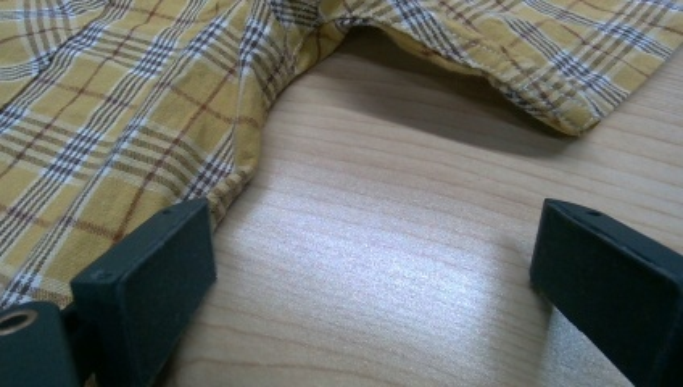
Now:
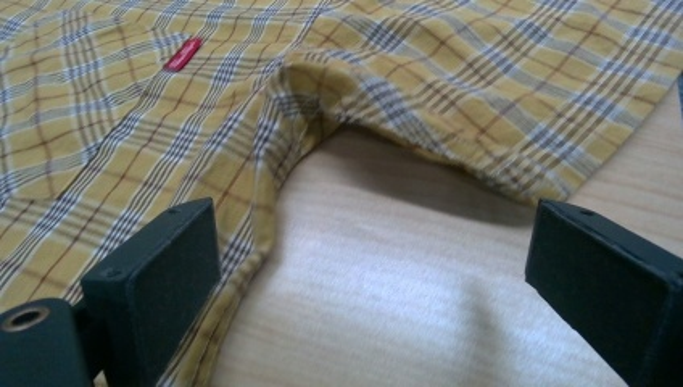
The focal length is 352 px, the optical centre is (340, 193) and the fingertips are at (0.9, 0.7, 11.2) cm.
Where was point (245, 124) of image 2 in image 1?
[229, 33]
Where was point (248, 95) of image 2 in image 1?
[234, 2]
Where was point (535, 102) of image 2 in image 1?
[557, 28]
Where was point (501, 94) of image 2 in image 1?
[521, 18]
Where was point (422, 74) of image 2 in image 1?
out of view
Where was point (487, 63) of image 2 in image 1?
out of view
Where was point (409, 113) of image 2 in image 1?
[427, 13]
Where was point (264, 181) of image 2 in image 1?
[250, 91]
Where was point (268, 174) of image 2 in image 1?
[255, 85]
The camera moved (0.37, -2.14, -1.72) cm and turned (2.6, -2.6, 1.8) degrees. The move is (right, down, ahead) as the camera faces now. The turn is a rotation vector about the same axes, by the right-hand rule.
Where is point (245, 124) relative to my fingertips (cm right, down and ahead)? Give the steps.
Match in image 1: (229, 33)
Lens distortion: small
Without the rotation = (229, 33) rotated by (-2.6, 2.6, -1.8) degrees = (244, 57)
Shift in y = 57 - 124 = -67 px
Pixels from centre = 57 - 193 = -136 px
Depth = (focal length * move down - pixels from centre * move ahead) / shift = (352 * (-2.14) - (-136) * (-1.72)) / (-67) = (-753.28 - 233.92) / (-67) = -987.2 / (-67) = 14.7 cm
Right of the camera = (x - centre x) * depth / focal length = (245 - 340) * 14.7 / 352 = -4.0 cm
Down from the camera = (y - centre y) * depth / focal length = (124 - 193) * 14.7 / 352 = -2.9 cm
Offset = (right, down, depth) - fingertips = (-4.0, -2.9, 14.7) - (0.9, 0.7, 11.2) = (-4.9, -3.6, 3.5) cm
Would closing now pinch that exact spot? no
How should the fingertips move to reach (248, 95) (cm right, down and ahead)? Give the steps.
Match in image 1: (234, 2)
Lens distortion: small
Without the rotation = (234, 2) rotated by (-2.6, 2.6, -1.8) degrees = (248, 27)
Shift in y = 27 - 95 = -68 px
Pixels from centre = 27 - 193 = -166 px
Depth = (focal length * move down - pixels from centre * move ahead) / shift = (352 * (-2.14) - (-166) * (-1.72)) / (-68) = (-753.28 - 285.52) / (-68) = -1038.8 / (-68) = 15.3 cm
Right of the camera = (x - centre x) * depth / focal length = (248 - 340) * 15.3 / 352 = -4.0 cm
Down from the camera = (y - centre y) * depth / focal length = (95 - 193) * 15.3 / 352 = -4.3 cm
Offset = (right, down, depth) - fingertips = (-4.0, -4.3, 15.3) - (0.9, 0.7, 11.2) = (-4.9, -5.0, 4.1) cm
Would closing now pinch that exact spot? no
